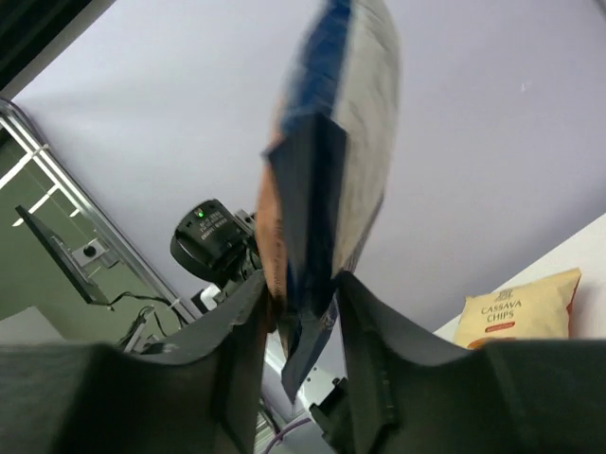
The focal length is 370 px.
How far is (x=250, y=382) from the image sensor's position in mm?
105

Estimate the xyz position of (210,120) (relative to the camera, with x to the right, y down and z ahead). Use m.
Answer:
(-0.197, -0.226, 0.757)

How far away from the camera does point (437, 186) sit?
2.443 feet

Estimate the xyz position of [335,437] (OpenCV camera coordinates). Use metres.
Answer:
(0.036, 0.257, 0.458)

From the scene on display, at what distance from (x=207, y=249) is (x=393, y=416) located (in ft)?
0.98

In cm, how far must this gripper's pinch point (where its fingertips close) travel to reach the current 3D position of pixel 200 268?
22.4

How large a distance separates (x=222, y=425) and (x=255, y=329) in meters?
0.04

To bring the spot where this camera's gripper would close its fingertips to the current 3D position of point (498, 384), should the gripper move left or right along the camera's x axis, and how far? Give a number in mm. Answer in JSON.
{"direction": "right", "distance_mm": 20}

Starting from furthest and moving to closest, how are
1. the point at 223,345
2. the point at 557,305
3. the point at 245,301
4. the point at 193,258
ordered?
the point at 557,305 → the point at 193,258 → the point at 245,301 → the point at 223,345

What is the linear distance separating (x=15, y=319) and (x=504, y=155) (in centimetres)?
282.3

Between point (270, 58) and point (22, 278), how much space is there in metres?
2.60

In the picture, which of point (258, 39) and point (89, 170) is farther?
point (89, 170)

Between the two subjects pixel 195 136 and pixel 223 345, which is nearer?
pixel 223 345

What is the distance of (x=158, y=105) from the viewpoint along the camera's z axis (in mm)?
759

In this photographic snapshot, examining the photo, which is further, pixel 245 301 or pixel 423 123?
pixel 423 123

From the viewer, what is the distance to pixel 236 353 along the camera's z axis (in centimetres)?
8.7

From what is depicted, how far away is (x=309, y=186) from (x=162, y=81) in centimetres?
76.9

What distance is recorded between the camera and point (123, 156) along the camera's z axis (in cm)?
78.2

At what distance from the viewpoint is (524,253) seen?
2.482 ft

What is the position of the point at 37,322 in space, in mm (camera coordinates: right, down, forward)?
(-1808, 612, 2460)

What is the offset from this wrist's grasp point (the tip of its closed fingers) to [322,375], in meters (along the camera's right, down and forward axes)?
(0.024, 0.182, 0.367)

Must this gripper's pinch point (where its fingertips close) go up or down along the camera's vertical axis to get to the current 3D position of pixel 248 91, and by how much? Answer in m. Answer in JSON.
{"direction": "up", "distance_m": 0.300}

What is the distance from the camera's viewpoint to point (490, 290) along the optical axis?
2.537ft

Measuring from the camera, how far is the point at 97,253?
0.79 meters

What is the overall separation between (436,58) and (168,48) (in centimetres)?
53.0

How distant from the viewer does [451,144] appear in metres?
0.73

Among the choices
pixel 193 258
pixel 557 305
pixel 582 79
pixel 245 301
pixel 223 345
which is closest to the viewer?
pixel 223 345
